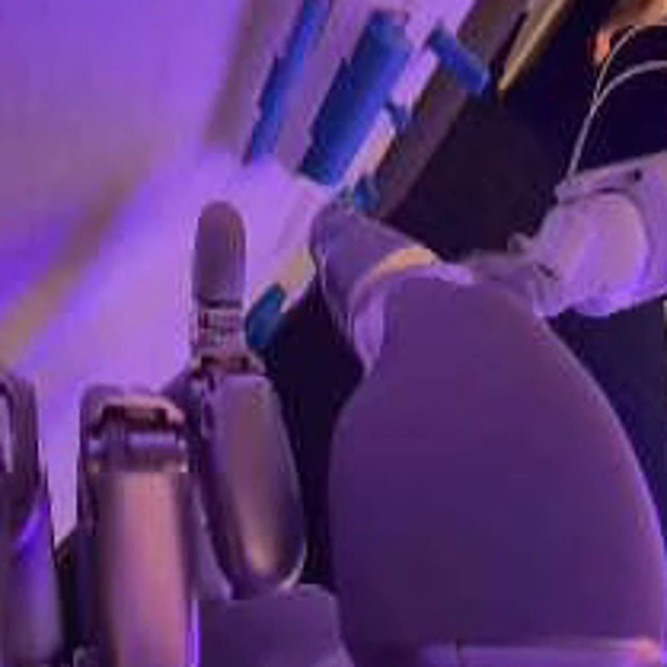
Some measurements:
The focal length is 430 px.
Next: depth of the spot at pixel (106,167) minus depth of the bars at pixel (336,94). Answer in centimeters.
-5.0

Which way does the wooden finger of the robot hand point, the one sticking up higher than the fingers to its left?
Upward, but it isn't wooden; it's a robotic finger

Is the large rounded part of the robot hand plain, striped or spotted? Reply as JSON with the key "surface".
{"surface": "plain"}

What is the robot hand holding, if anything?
Nothing that can be seen

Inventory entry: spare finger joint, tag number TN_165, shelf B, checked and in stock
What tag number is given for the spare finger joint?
TN_165

